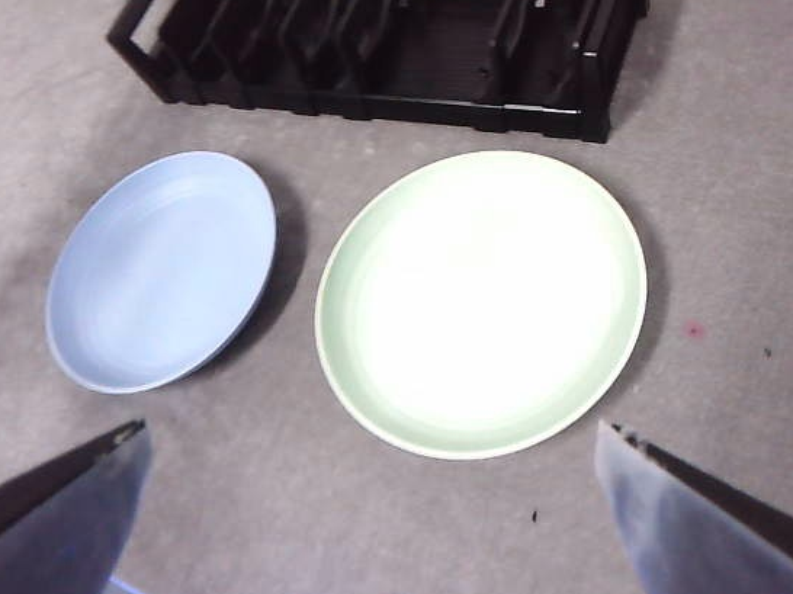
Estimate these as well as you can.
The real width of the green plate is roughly 20.0 cm.
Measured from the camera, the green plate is 41.3 cm away.
